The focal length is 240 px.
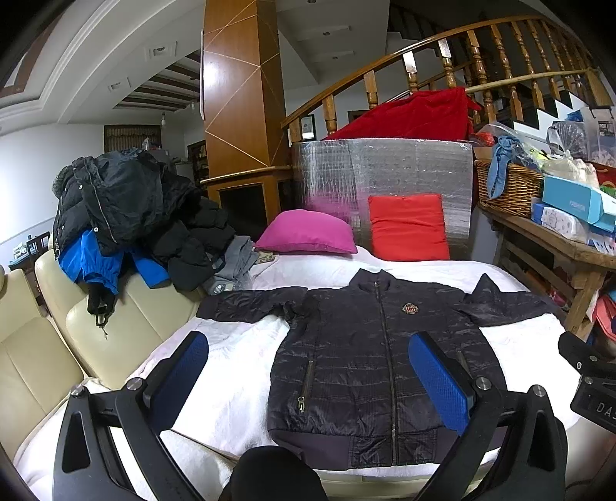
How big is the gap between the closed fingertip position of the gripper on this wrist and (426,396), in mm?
359

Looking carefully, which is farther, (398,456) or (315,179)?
(315,179)

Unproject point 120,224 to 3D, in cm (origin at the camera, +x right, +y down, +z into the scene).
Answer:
(-48.4, -10.7, 46.6)

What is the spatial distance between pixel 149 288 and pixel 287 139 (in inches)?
43.44

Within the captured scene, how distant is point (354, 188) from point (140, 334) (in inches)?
45.80

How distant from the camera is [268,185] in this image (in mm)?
1101

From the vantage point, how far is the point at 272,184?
3.601 ft

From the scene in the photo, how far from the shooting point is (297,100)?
3.741 metres

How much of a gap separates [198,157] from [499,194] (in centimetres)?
540.1

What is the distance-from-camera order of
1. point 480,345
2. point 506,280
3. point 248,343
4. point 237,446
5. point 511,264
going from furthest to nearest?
point 511,264 → point 506,280 → point 248,343 → point 480,345 → point 237,446

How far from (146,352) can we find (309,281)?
61.7 cm

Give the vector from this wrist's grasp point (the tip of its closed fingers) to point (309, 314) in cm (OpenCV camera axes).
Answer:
(0.5, 9.7, 50.1)

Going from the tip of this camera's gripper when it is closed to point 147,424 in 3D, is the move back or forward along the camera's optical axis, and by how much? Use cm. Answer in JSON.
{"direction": "back", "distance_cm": 8.4}

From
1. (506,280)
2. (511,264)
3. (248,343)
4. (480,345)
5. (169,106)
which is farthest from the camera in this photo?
(169,106)

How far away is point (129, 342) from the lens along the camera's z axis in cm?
49.6

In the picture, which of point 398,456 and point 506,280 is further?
point 506,280

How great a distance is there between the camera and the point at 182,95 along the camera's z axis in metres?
3.180

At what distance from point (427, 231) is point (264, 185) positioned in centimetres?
82.1

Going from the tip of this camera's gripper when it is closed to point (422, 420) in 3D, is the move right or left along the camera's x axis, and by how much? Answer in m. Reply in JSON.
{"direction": "right", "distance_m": 0.194}

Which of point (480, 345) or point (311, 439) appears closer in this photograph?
point (311, 439)

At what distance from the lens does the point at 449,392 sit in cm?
6.7

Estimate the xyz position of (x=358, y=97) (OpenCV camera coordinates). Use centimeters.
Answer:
(91.8, -303.8, 344.0)

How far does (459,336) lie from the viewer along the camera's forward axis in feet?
1.532

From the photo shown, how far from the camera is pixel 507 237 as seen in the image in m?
1.009

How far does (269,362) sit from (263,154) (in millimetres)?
942

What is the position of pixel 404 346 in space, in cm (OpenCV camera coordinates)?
(21.9, 18.2, 48.2)

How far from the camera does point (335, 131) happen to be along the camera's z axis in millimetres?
1159
